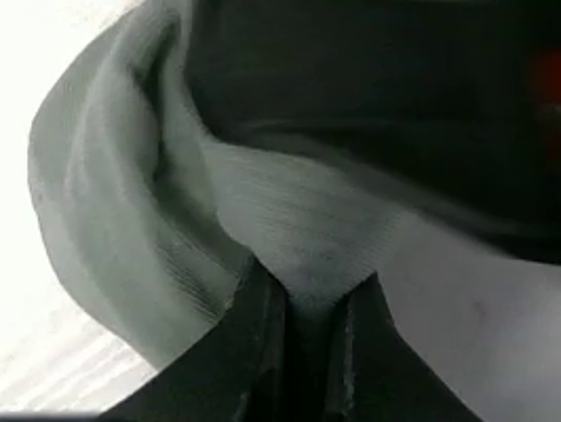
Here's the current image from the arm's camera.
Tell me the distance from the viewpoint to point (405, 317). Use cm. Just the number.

15.9

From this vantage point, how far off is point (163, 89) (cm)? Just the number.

13.9

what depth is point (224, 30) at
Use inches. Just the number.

4.3

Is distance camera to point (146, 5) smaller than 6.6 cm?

no

